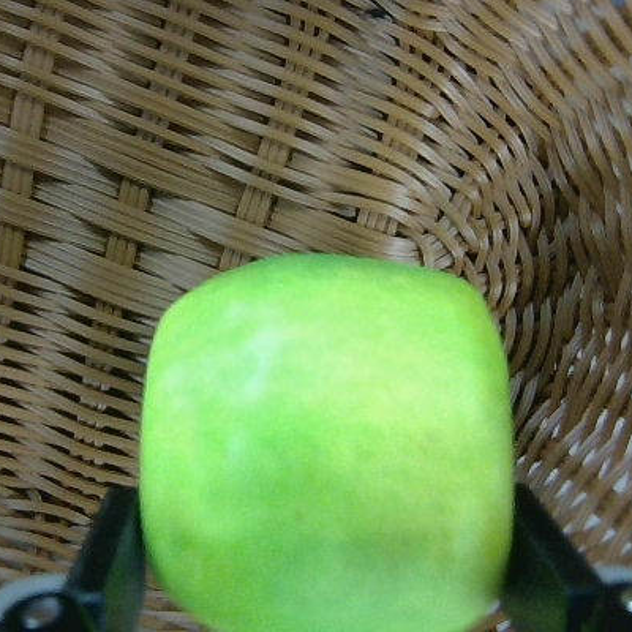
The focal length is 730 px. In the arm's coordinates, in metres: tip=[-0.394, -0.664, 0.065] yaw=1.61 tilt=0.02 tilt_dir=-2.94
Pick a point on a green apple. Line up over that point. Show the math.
Green apple: at (326, 482)
Going straight down, the gripper lands at: (316, 522)
Gap right in the image: about 0.001 m
Gap up in the image: about 0.021 m
Image right, in the arm's axes = (cos(yaw), sin(yaw)) = (cos(1.61), sin(1.61)) = (-0.039, 0.999)
Image up, in the arm's axes = (-sin(yaw), cos(yaw)) = (-0.999, -0.039)
Move = gap right * image right + gap up * image up = 0.001 * (-0.039, 0.999) + 0.021 * (-0.999, -0.039) = (-0.021, 0.000) m
Goal = tip + move = (-0.394, -0.664) + (-0.021, 0.000) = (-0.415, -0.664) m
Distance to move = sqrt((-0.021)^2 + 0.000^2) = 0.021 m
Lined up already (within 0.02 m)? 0.021 >= 0.02, so no
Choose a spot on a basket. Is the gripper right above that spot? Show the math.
Basket: at (52, 98)
Going straight down, the gripper lands at: (316, 522)
Gap right in the image: about -0.066 m
Gap up in the image: about 0.099 m
Image right, in the arm's axes = (cos(yaw), sin(yaw)) = (cos(1.61), sin(1.61)) = (-0.039, 0.999)
Image up, in the arm's axes = (-sin(yaw), cos(yaw)) = (-0.999, -0.039)
Move = gap right * image right + gap up * image up = -0.066 * (-0.039, 0.999) + 0.099 * (-0.999, -0.039) = (-0.096, -0.070) m
Goal = tip + move = (-0.394, -0.664) + (-0.096, -0.070) = (-0.490, -0.734) m
Distance to move = sqrt((-0.096)^2 + (-0.070)^2) = 0.119 m
Lined up (within 0.02 m)? 0.119 >= 0.02, so no
